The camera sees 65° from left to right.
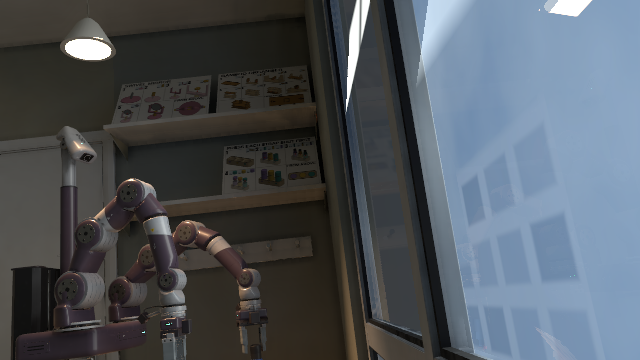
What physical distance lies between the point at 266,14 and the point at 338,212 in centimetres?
135.0

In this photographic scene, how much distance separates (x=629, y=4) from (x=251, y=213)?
5.745 feet

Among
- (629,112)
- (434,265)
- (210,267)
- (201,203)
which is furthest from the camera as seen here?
(210,267)

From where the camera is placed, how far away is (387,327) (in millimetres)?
1010

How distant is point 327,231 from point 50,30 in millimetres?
1635

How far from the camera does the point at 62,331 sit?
1376 millimetres

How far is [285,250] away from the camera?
2.269m

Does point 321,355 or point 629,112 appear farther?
point 321,355

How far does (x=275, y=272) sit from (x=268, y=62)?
1.025 metres

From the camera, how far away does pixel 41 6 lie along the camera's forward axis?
2.234 metres

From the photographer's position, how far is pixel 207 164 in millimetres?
2379

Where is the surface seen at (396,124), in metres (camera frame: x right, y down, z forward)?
(0.096, -0.070, 0.634)

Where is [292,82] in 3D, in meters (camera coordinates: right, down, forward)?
(-0.126, -0.448, 2.323)

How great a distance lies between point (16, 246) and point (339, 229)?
5.205 ft

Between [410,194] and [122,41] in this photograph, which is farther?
[122,41]

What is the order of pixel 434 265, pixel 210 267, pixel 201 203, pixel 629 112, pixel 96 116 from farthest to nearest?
1. pixel 96 116
2. pixel 210 267
3. pixel 201 203
4. pixel 629 112
5. pixel 434 265

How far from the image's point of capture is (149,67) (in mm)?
2492

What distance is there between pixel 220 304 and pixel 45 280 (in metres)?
0.816

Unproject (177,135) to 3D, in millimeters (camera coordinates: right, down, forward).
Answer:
(-656, -205, 2328)

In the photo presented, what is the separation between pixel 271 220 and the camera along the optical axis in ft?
7.607

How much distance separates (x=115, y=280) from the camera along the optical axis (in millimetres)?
1780

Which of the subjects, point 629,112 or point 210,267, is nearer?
point 629,112

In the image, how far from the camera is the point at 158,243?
139.8 centimetres
